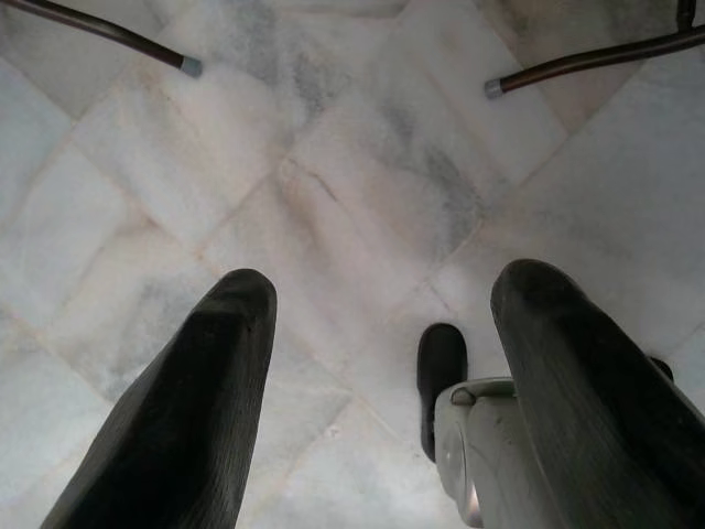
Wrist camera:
Q1. does the tiled floor at [331, 165] sit further than 42 cm away from the lens
(Y/N)
A1. Y.

Q2. Check whether the distance from the camera to pixel [422, 44] is below 40 cm. (Y/N)
A2. N.

Q3. Pixel [337, 40] — depth, in cm? Just the number.
A3. 65.4

Q4. Let me know the depth of pixel [473, 343]. Give it in cm. Just the number.
A4. 63.5

Q5. How far is pixel [108, 346] from me, looking through this camera, in cm? Just the number.
A5. 65.9

Q6. From where this photo was taken, how far away is pixel [239, 212], in cm? Just the number.
A6. 65.4

